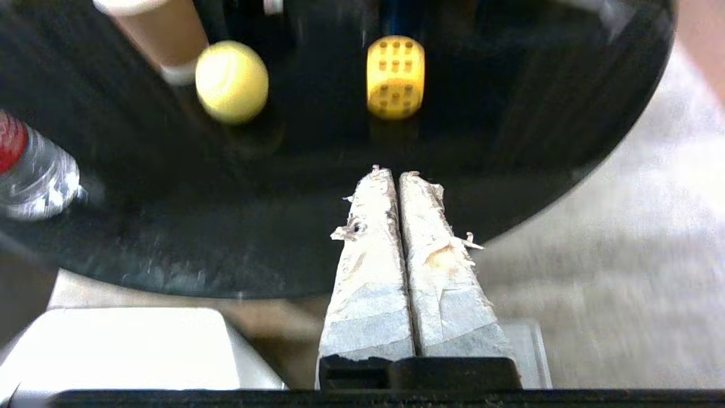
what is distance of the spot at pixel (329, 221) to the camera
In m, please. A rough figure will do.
0.31
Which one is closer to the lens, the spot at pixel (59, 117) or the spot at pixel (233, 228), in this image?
spot at pixel (233, 228)
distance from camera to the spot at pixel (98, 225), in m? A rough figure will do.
0.33
